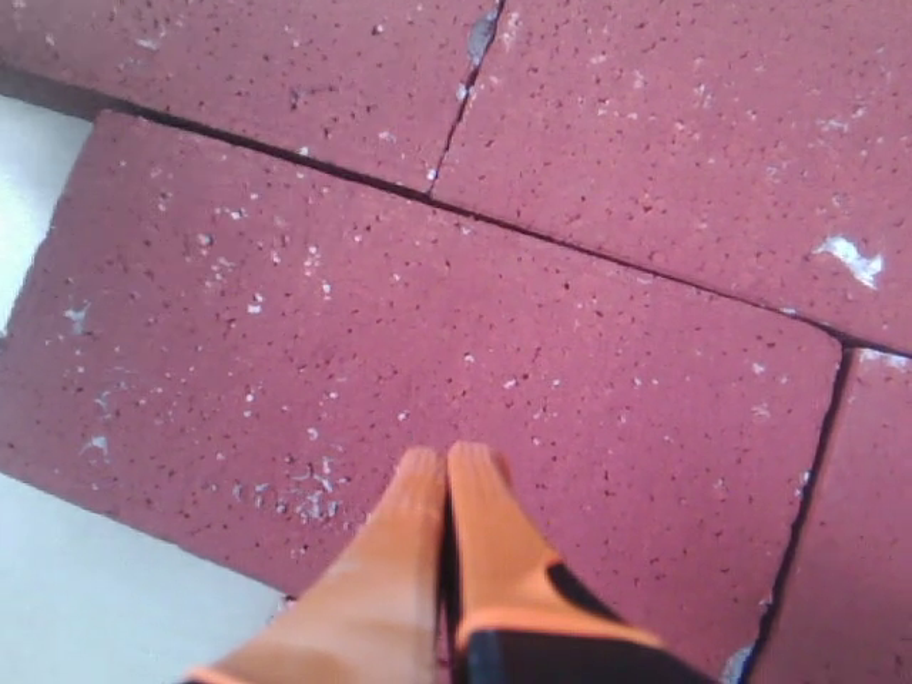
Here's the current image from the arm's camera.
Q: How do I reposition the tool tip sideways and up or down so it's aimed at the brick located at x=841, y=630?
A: right: 9.8 cm, then down: 6.5 cm
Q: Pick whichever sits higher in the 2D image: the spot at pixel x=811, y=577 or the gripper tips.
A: the gripper tips
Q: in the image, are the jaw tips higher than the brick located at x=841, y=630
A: yes
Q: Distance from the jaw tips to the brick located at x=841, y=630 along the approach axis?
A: 3.7 cm
